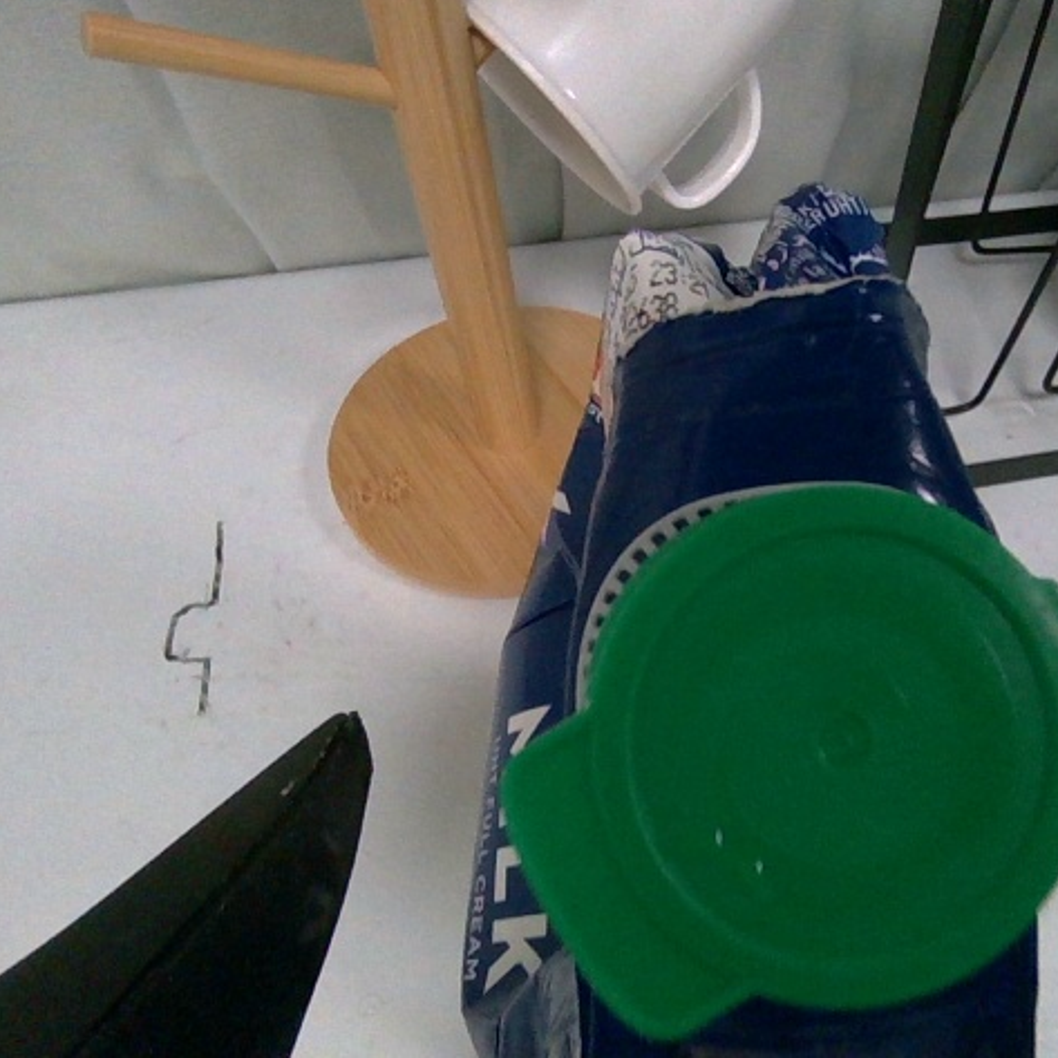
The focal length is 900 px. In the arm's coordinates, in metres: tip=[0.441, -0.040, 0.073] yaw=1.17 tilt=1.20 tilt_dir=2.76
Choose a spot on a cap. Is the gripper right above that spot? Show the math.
Cap: pixel (815, 757)
Going straight down, the gripper lands at: (676, 1005)
Gap right in the picture ≈ 0.002 m
Gap up in the picture ≈ -0.024 m, after correcting for the viewing angle (in raw pixels, the point is above the landing spot)
Picture right, in the arm's axes = (cos(yaw), sin(yaw)) = (cos(1.17), sin(1.17)) = (0.390, 0.921)
Picture up, in the arm's axes = (-sin(yaw), cos(yaw)) = (-0.921, 0.390)
Move = gap right × picture right + gap up × picture up = 0.002 × (0.390, 0.921) + (-0.024) × (-0.921, 0.390) = (0.023, -0.008) m
Target = tip + move = (0.441, -0.040) + (0.023, -0.008) = (0.464, -0.048) m
Distance to move = √(0.023² + (-0.008)²) = 0.024 m
Lined up (within 0.02 m)? 0.024 ≥ 0.02, so no
